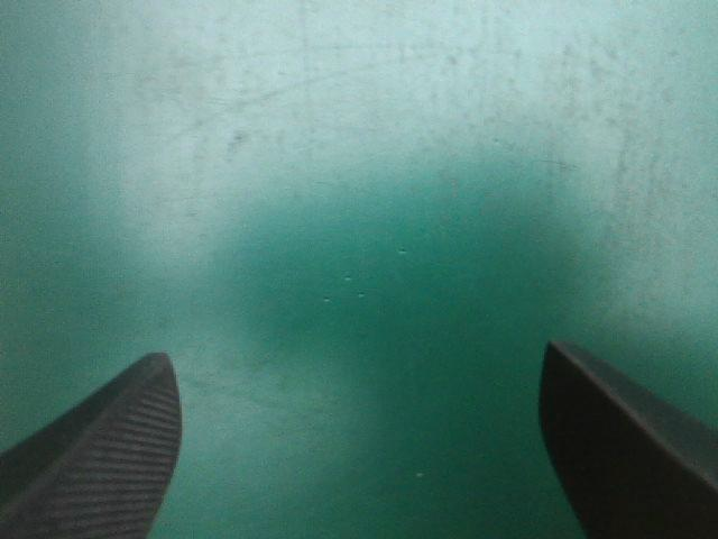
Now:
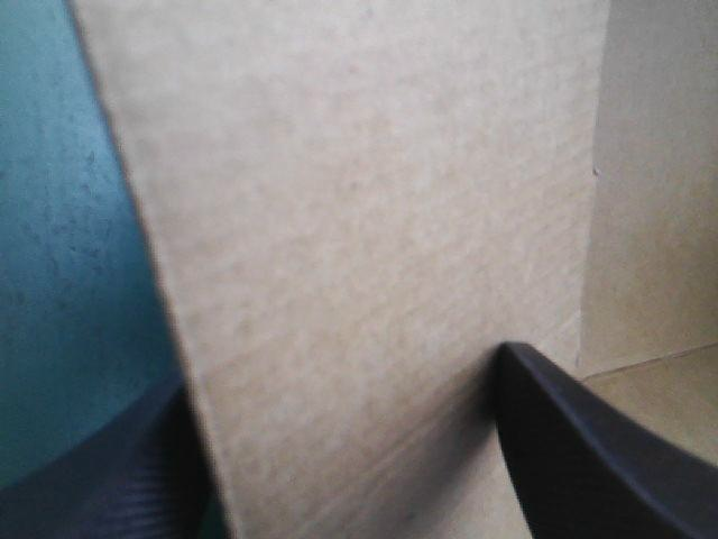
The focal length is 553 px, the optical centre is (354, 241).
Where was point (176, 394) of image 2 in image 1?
on the gripper
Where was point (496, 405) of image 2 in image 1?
on the gripper
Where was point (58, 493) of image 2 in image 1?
on the gripper
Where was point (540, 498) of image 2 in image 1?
on the gripper
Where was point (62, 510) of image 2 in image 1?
on the gripper
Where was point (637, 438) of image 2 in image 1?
on the gripper
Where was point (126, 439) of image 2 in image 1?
on the gripper
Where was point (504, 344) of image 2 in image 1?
on the gripper
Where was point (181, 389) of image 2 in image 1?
on the gripper
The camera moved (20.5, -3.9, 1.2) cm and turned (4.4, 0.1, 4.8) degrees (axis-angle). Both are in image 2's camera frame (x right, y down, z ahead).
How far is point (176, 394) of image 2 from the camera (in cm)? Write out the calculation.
In image 1: it moves with the camera, so can't triangulate
Depth by eye ~ 9.6 cm
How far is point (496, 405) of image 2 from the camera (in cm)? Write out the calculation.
In image 1: it moves with the camera, so can't triangulate
Depth by eye ~ 12.0 cm
